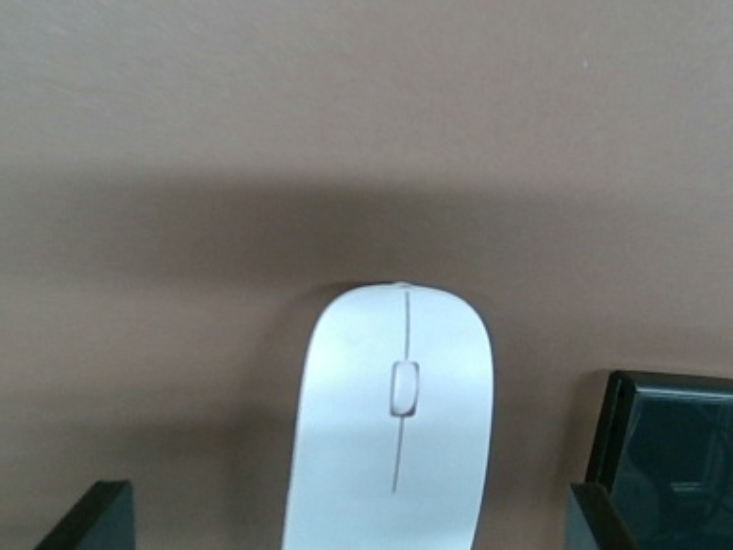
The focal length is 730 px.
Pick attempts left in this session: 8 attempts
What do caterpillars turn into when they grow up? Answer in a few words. Butterflies or moths
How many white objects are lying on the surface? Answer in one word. One
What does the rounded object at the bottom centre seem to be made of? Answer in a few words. Smooth plastic
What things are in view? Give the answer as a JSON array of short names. ["computer mouse", "dark glossy object with a black edge", "brownish surface", "gripper tips"]
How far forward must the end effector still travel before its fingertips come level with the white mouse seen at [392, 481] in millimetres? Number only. 44
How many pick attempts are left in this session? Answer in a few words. 8 attempts
